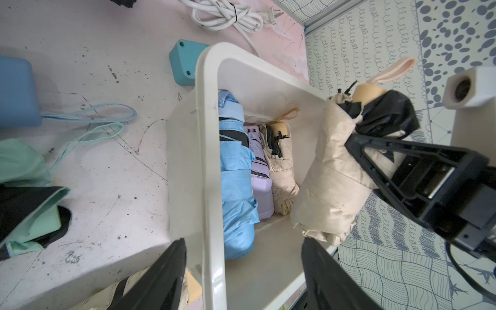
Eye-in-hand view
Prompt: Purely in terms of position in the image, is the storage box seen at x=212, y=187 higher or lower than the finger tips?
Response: higher

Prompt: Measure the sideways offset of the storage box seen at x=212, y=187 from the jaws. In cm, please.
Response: 2.2 cm to the left

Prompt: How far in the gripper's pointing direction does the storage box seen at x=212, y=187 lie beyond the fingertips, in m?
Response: roughly 0.033 m

